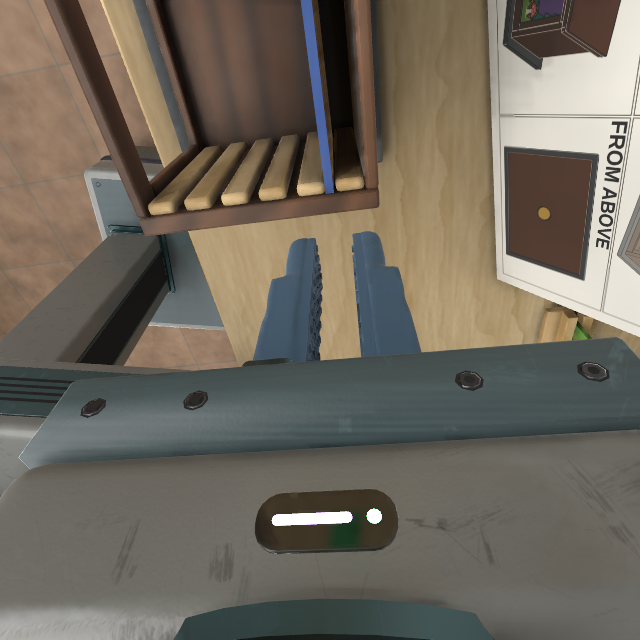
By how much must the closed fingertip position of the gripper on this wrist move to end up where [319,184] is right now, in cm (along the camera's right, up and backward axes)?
(-0.7, 3.9, -2.8)

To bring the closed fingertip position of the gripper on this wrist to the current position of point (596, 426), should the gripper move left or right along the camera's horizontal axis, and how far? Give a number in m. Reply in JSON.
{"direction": "right", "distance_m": 0.036}

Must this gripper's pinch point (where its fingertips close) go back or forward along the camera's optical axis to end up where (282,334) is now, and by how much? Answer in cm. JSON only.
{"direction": "back", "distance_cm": 5.4}

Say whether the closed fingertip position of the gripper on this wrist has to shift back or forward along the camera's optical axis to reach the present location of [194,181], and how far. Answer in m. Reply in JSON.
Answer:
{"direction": "forward", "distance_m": 0.066}

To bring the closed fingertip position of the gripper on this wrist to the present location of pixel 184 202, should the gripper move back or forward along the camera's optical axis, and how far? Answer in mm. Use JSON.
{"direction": "forward", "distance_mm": 35}

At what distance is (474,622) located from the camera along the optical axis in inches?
1.67

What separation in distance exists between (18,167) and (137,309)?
0.66 m

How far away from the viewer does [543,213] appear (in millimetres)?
290

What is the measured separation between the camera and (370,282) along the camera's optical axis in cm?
12.3

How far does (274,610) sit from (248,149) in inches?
11.69

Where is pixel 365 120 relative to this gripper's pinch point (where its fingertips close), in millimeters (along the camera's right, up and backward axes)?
(13, 60, -9)

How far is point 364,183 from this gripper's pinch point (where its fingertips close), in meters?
0.06

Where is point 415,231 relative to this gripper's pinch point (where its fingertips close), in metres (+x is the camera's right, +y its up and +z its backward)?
(0.077, 0.052, -0.185)

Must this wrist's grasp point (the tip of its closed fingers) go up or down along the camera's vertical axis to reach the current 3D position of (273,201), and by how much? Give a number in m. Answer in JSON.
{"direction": "up", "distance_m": 0.033}

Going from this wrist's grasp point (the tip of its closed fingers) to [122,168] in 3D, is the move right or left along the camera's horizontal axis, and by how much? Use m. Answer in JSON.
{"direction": "left", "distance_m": 0.099}

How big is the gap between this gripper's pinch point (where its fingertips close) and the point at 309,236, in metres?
0.20

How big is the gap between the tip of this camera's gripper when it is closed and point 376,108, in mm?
172

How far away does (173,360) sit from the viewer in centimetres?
154.1

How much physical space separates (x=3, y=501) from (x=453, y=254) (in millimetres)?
354

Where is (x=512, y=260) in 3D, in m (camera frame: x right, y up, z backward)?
(0.165, 0.051, -0.340)
